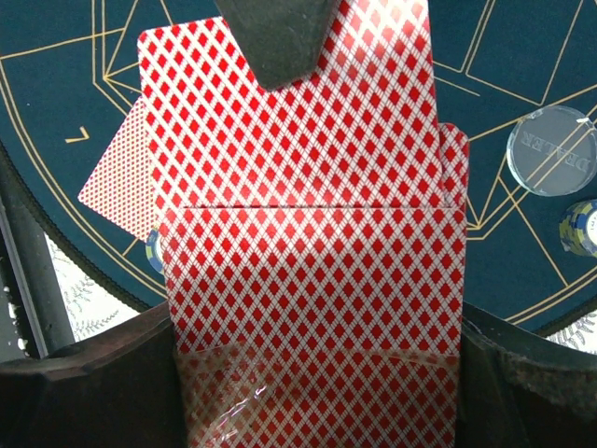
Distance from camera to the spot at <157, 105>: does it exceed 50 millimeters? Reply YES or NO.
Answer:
YES.
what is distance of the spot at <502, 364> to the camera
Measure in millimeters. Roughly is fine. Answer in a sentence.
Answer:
The spot at <502, 364> sits about 67 millimeters away.
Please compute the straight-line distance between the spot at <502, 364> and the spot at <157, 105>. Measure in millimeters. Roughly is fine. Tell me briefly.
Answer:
Estimated: 84 millimeters.
